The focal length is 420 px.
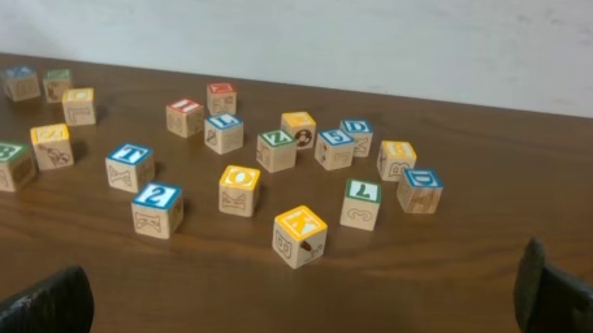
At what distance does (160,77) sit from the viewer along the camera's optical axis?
1.938 ft

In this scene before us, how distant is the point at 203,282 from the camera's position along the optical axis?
0.304m

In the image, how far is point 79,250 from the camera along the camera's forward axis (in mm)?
317

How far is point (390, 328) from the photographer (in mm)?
285

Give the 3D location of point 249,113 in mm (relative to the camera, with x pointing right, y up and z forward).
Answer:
(-59, 66, 526)

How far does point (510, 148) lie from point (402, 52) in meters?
0.192

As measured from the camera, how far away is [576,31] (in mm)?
556

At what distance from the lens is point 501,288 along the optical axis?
32.4 cm

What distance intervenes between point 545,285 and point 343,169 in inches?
13.89

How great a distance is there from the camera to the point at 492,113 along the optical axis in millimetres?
596

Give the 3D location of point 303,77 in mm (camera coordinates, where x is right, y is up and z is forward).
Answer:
(11, 130, 610)

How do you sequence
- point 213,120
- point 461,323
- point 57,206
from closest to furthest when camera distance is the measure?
point 461,323
point 57,206
point 213,120

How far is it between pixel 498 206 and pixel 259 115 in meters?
0.288

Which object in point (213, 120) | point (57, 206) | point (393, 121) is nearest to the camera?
point (57, 206)

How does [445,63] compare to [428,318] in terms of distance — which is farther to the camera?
[445,63]

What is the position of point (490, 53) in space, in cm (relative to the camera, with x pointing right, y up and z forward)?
(27.1, 15.7, 57.7)

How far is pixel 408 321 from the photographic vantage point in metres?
0.291

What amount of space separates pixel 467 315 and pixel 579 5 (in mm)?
469

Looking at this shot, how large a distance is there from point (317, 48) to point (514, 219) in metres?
0.336

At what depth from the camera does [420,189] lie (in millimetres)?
371

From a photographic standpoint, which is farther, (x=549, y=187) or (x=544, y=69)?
(x=544, y=69)

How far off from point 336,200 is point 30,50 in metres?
0.512

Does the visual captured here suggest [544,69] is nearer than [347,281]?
No
